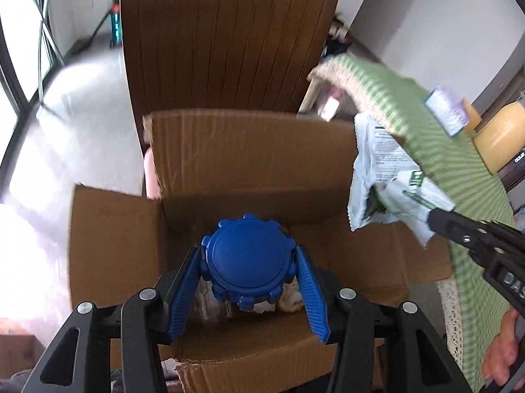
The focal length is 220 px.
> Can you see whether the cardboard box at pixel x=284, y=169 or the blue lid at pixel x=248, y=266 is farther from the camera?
the cardboard box
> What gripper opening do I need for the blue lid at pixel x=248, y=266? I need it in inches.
approximately 1.9in
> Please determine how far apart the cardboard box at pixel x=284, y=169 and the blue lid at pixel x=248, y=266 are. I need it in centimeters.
approximately 12.9cm
